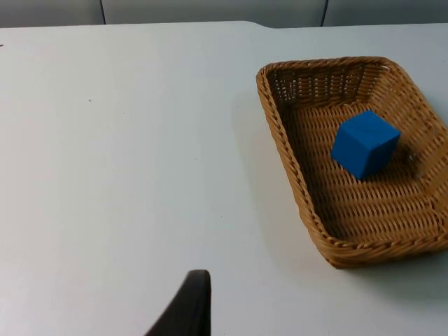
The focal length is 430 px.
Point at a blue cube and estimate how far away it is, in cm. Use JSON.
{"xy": [366, 140], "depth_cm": 47.7}
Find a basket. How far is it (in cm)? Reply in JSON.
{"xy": [385, 217], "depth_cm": 47.3}
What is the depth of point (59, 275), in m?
0.425
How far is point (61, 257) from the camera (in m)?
0.438
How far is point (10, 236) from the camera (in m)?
0.452
